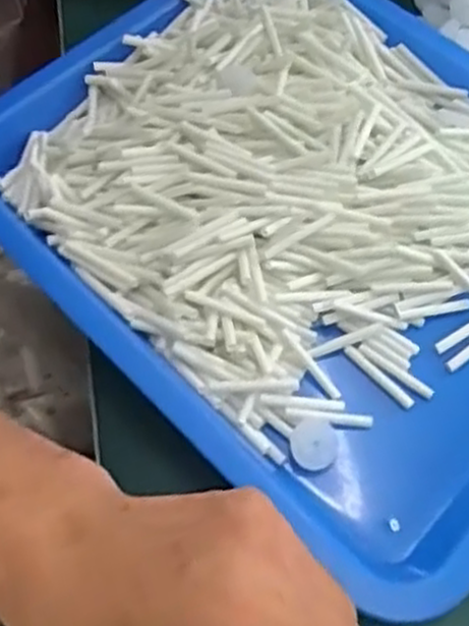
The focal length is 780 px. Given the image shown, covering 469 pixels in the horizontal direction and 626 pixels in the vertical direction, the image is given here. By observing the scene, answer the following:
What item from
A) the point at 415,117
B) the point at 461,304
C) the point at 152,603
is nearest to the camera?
the point at 152,603

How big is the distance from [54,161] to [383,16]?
208mm

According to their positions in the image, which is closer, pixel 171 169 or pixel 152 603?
pixel 152 603

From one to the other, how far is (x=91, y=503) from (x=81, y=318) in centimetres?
12.0

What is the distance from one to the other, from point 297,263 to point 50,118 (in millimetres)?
168

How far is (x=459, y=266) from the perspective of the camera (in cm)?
38.7

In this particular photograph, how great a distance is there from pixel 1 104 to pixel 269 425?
8.73 inches

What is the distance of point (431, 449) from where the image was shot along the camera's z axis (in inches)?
14.31

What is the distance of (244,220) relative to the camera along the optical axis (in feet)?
1.250

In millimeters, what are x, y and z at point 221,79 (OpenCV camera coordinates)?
(-8, -129, 416)

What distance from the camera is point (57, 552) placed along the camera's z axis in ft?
0.877

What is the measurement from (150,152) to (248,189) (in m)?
0.057

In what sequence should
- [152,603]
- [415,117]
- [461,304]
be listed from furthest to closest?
[415,117]
[461,304]
[152,603]

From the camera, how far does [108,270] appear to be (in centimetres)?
38.7

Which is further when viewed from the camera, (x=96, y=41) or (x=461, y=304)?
(x=96, y=41)

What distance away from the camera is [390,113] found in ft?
1.348

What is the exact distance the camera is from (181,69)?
0.418 meters

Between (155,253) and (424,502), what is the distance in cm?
16.8

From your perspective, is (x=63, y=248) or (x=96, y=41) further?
(x=96, y=41)

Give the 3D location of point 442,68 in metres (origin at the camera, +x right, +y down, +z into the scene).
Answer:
(0.121, -0.142, 0.428)

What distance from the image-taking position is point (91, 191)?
0.400 meters

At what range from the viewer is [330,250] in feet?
1.259

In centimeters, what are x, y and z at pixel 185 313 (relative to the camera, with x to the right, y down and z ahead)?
(-2.2, -0.2, 37.3)
